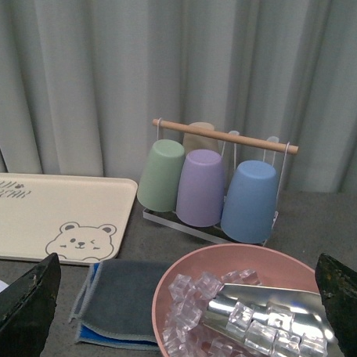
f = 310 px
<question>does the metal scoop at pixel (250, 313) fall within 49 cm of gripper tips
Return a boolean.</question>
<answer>true</answer>
